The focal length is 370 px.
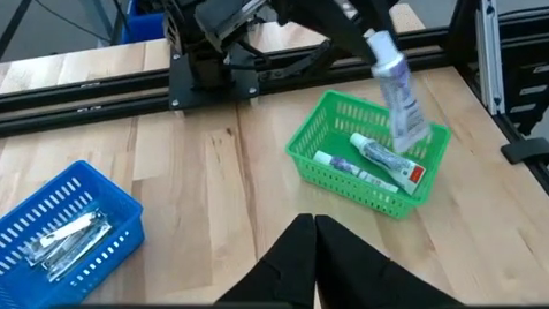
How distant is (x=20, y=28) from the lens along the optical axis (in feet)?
7.808

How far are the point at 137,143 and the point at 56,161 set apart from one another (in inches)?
4.17

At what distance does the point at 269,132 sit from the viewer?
499 millimetres

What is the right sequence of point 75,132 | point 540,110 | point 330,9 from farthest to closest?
point 540,110 → point 75,132 → point 330,9

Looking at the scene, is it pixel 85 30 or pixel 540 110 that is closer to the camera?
pixel 540 110

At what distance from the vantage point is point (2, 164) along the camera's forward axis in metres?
0.496

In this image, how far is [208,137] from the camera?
1.642 ft

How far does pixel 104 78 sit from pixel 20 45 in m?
2.177

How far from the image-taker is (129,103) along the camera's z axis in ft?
1.752

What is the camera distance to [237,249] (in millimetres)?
393

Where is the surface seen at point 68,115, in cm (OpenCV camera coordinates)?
(-28.8, -5.3, 52.6)

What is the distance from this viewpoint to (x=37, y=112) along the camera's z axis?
0.547m

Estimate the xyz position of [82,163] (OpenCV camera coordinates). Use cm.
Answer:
(-21.0, 1.0, 41.0)

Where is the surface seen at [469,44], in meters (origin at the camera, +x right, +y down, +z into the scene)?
(0.278, -0.157, 0.531)

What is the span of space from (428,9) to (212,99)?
1.903 metres

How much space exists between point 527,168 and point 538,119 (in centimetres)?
30.8

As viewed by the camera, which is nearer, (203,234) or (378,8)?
(378,8)

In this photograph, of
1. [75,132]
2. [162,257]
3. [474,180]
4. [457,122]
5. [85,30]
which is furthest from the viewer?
[85,30]

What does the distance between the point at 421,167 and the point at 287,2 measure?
0.246 meters

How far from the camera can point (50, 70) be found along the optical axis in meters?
0.617

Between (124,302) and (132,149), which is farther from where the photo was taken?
(132,149)

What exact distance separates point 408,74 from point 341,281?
223 mm

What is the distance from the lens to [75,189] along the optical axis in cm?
41.9
